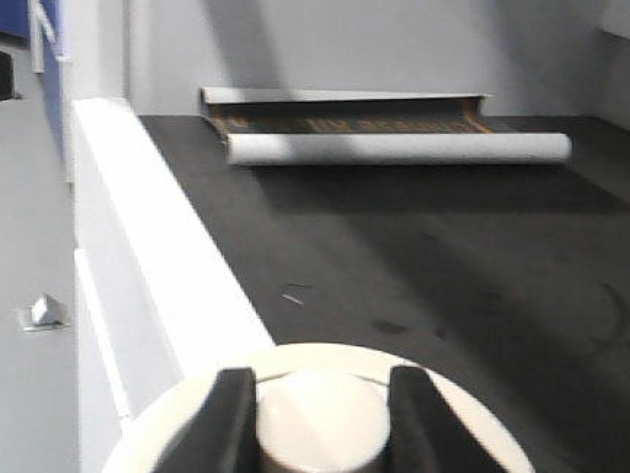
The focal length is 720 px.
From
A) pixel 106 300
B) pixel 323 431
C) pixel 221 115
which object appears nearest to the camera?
pixel 323 431

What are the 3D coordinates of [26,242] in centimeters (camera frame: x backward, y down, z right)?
(-236.2, 1.9, -94.1)

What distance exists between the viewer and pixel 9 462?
148.8 cm

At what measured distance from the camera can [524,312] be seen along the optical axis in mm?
562

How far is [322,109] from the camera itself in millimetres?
933

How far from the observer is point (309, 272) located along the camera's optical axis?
1.880 ft

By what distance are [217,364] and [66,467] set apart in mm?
1496

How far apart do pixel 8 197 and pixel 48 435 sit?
4.379 ft

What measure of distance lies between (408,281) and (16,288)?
5.878 ft

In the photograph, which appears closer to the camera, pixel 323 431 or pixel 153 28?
pixel 323 431

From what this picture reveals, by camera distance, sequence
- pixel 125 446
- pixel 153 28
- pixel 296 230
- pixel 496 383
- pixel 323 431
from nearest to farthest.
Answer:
1. pixel 323 431
2. pixel 125 446
3. pixel 496 383
4. pixel 296 230
5. pixel 153 28

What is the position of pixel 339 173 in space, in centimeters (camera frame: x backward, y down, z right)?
(-78.8, -6.9, 2.7)

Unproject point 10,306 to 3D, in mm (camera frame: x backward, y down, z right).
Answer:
(-2011, 195, -846)

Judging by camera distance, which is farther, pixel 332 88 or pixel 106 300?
pixel 332 88

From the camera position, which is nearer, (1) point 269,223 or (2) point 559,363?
(2) point 559,363

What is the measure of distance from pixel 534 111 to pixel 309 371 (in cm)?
107.7

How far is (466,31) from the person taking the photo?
1009 millimetres

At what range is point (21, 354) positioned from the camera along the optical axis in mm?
1821

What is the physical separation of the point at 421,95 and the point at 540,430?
65.3cm

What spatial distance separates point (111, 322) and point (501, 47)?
2.229 feet

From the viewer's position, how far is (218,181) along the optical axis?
0.723m

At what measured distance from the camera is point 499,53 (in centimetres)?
104.8

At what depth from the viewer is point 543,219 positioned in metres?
0.745
